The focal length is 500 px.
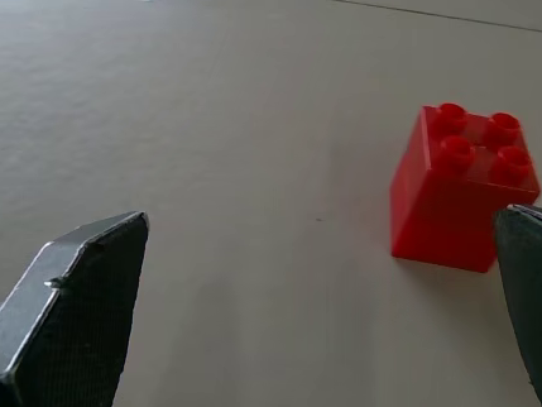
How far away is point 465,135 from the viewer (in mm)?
145

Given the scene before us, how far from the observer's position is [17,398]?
58 mm

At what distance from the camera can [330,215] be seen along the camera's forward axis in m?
0.16

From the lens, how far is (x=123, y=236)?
0.09 metres

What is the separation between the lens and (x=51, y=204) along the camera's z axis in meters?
0.14

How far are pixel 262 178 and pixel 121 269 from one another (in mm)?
83

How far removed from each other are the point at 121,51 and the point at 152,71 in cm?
1.7

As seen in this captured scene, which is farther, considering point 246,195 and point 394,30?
point 394,30

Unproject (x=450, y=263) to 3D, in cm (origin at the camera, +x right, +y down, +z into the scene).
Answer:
(5.5, 1.8, 15.5)

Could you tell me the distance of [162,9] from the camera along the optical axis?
0.22 m

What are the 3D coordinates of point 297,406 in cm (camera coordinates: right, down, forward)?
(0.6, 4.7, 12.0)

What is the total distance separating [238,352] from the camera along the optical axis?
126mm

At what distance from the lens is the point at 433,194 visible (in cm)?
13.6

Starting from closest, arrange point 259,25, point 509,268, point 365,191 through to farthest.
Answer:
point 509,268, point 365,191, point 259,25

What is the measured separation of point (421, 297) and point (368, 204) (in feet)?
0.12

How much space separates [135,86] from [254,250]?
8.1 centimetres

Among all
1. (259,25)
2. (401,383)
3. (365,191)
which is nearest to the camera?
(401,383)

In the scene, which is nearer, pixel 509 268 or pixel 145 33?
pixel 509 268

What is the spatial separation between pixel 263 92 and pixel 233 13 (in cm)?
6.0

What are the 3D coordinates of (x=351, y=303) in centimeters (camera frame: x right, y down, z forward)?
(2.3, 2.8, 14.2)

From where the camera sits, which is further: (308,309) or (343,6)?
(343,6)

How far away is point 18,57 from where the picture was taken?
183mm
